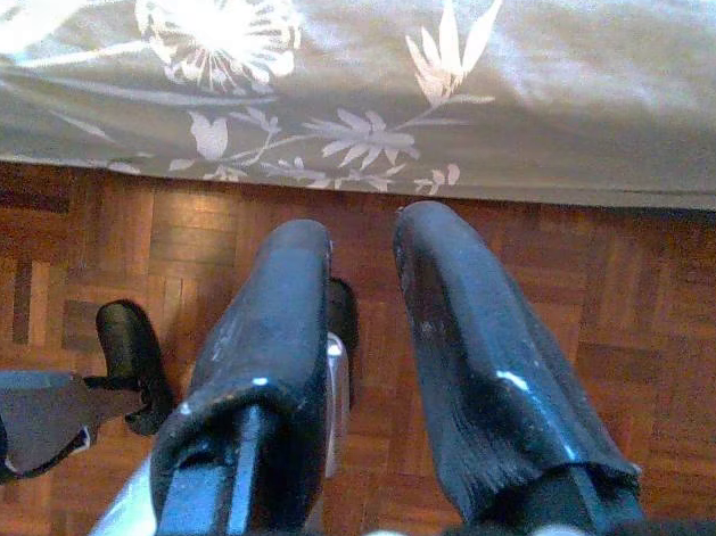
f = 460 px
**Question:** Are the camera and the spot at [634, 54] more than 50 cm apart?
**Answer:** no

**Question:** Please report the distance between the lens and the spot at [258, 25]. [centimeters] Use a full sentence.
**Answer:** In this image, the depth of the spot at [258, 25] is roughly 27.2 cm.

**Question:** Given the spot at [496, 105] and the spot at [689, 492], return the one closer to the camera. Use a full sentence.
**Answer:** Of the spot at [496, 105] and the spot at [689, 492], the one in front from the camera's view is the spot at [496, 105].

